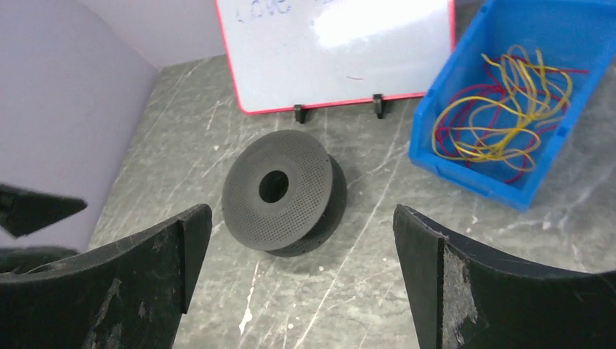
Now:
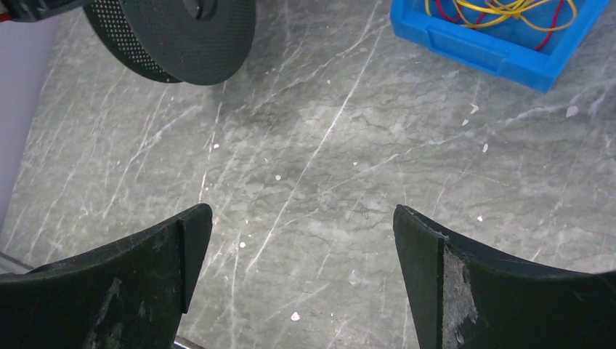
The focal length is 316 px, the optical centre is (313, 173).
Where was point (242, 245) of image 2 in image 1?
[290, 326]
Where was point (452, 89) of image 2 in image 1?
[456, 204]
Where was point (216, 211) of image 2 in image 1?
[267, 295]
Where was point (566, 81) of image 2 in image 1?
[540, 202]
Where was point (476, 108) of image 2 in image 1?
[475, 220]
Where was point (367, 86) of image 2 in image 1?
[391, 198]
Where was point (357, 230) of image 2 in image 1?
[389, 315]
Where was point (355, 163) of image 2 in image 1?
[384, 259]
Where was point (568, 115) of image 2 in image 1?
[544, 228]
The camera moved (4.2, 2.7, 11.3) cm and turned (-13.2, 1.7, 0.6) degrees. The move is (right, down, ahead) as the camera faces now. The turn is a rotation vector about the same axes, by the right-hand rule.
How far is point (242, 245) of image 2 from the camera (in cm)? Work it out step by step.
Match in image 1: (290, 326)
Lens distortion: small
Without the rotation = (290, 326) rotated by (13.2, -1.7, -0.6) degrees = (284, 244)
Shift in x = 284 - 242 = 42 px
Pixels from centre = 284 - 313 = -29 px
Depth = (focal length * move right - pixels from centre * move ahead) / shift = (316 * 4.2 - (-29) * 11.3) / 42 = (1327.2 - (-327.7)) / 42 = 1654.9 / 42 = 39.4 cm
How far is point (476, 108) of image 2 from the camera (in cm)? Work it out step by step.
Match in image 1: (475, 220)
Lens distortion: small
Without the rotation = (475, 220) rotated by (13.2, -1.7, -0.6) degrees = (462, 145)
Shift in y = 145 - 108 = 37 px
Pixels from centre = 145 - 173 = -28 px
Depth = (focal length * move down - pixels from centre * move ahead) / shift = (316 * 2.7 - (-28) * 11.3) / 37 = (853.2 - (-316.4)) / 37 = 1169.6 / 37 = 31.6 cm
